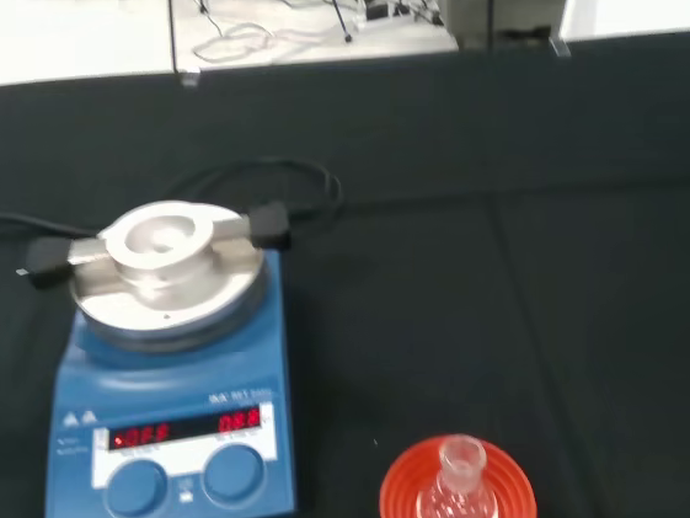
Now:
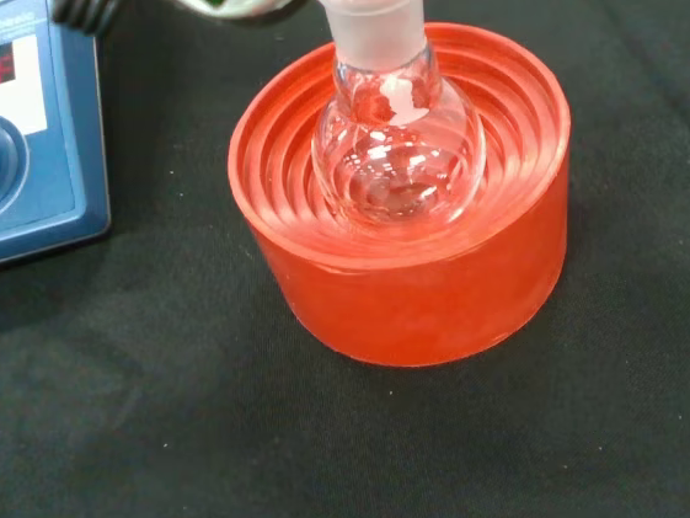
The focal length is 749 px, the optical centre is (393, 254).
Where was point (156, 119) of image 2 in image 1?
[313, 439]
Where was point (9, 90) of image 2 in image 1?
[257, 433]
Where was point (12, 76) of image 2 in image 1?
[259, 425]
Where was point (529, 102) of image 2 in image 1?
[516, 491]
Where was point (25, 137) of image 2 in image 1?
[264, 461]
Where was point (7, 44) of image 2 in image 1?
[256, 405]
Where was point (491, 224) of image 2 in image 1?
out of view
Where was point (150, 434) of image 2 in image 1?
out of view
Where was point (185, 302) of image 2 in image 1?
out of view
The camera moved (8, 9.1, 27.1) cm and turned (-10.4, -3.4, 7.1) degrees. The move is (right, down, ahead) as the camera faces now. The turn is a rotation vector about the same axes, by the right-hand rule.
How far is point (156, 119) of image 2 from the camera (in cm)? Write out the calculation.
Match in image 1: (313, 439)
Lens distortion: small
Without the rotation = (313, 439) rotated by (10.4, 3.4, -7.1) degrees = (374, 305)
Shift in x = 374 - 156 = 218 px
Pixels from centre = 374 - 393 = -19 px
Depth = (focal length * move right - pixels from centre * move ahead) / shift = (749 * 8 - (-19) * 27.1) / 218 = (5992 - (-514.9)) / 218 = 6506.9 / 218 = 29.8 cm
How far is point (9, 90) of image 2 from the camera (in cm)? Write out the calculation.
Match in image 1: (257, 433)
Lens distortion: small
Without the rotation = (257, 433) rotated by (10.4, 3.4, -7.1) degrees = (320, 305)
Shift in x = 320 - 9 = 311 px
Pixels from centre = 320 - 393 = -73 px
Depth = (focal length * move right - pixels from centre * move ahead) / shift = (749 * 8 - (-73) * 27.1) / 311 = (5992 - (-1978.3)) / 311 = 7970.3 / 311 = 25.6 cm
